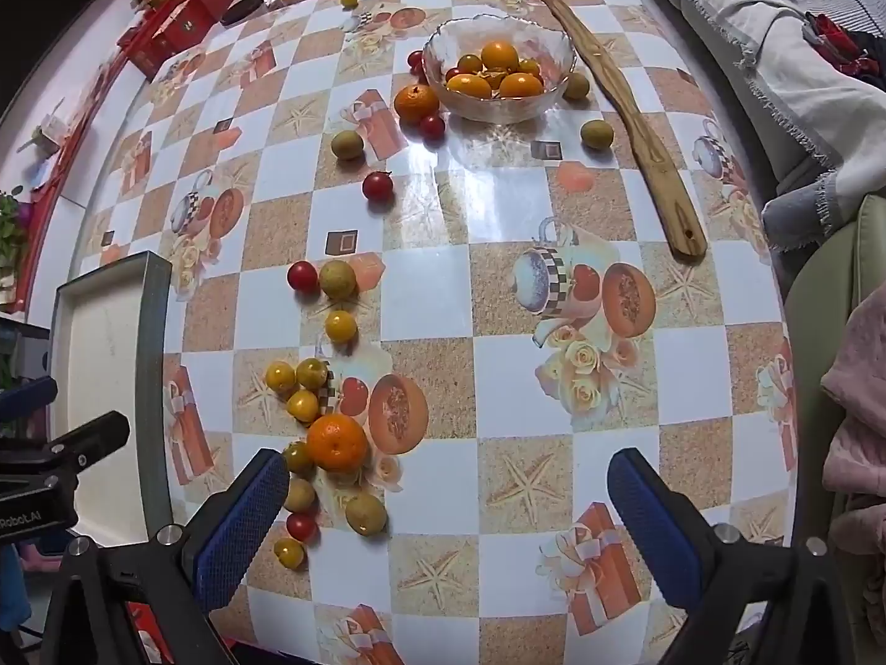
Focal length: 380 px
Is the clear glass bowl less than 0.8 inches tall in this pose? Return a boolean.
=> false
